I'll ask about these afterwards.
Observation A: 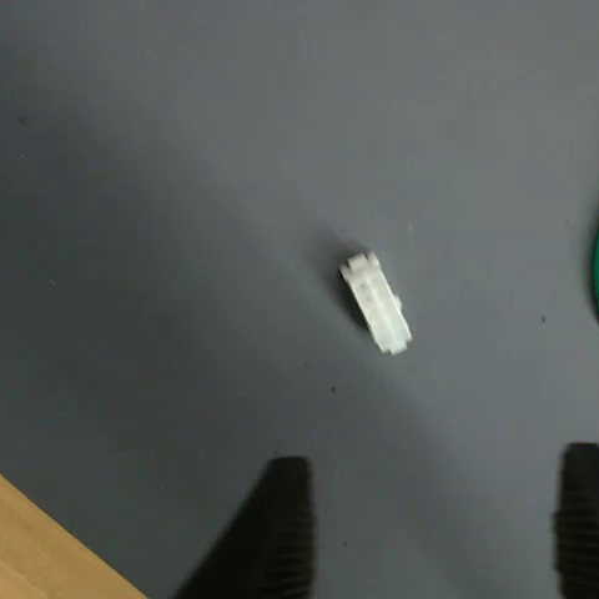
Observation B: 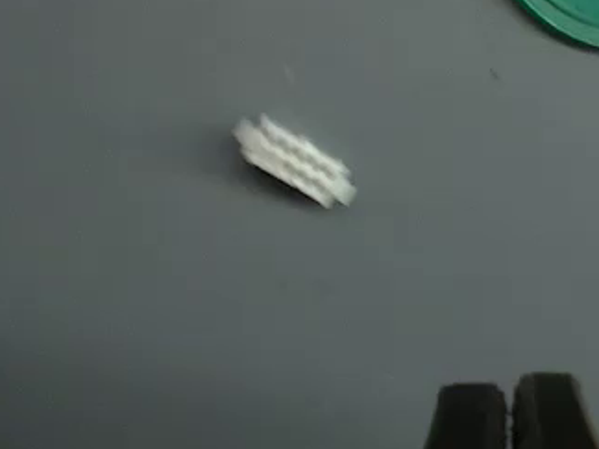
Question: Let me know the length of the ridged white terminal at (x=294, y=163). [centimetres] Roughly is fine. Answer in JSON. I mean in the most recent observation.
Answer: {"answer_cm": 4}

